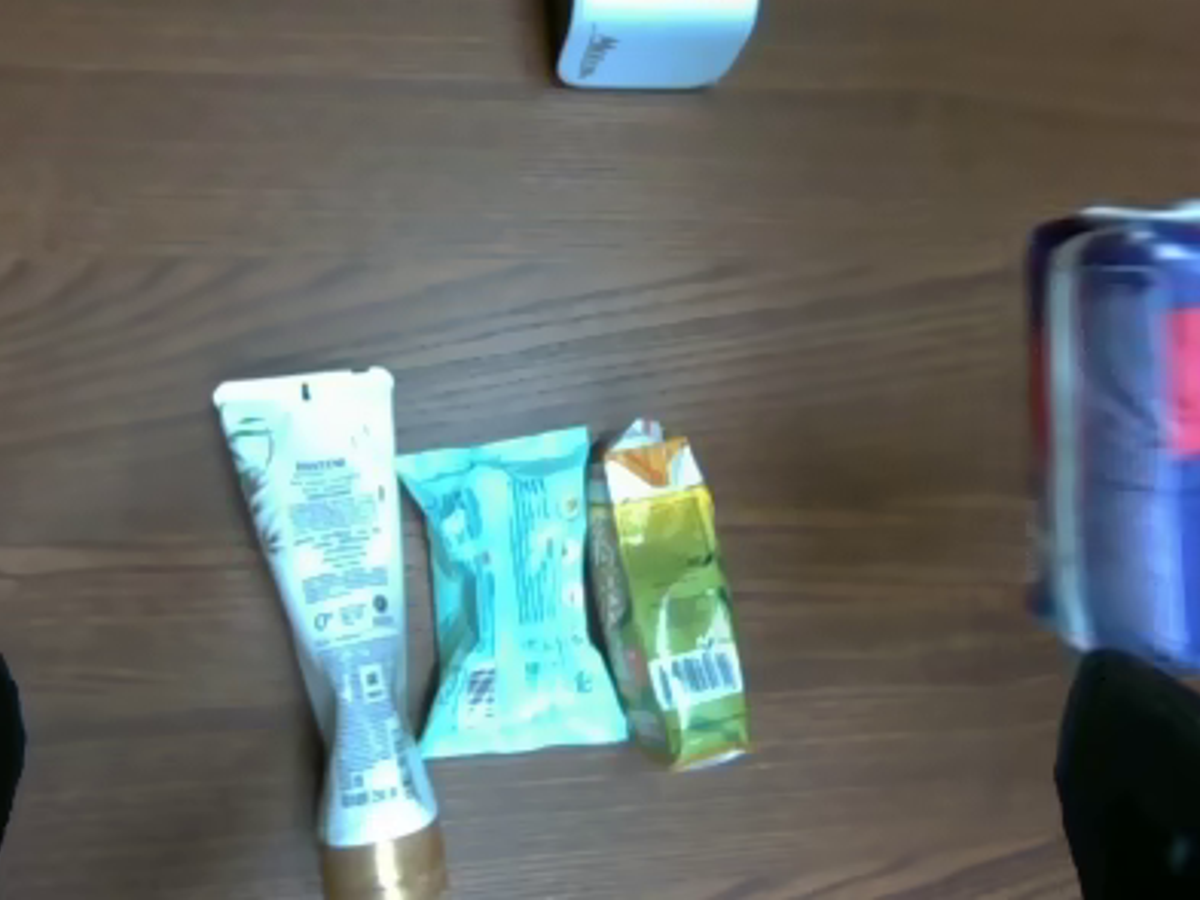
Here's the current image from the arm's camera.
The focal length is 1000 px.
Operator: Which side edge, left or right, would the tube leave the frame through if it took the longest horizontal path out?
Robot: Right.
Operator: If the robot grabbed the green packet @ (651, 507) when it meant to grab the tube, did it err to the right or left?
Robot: Right.
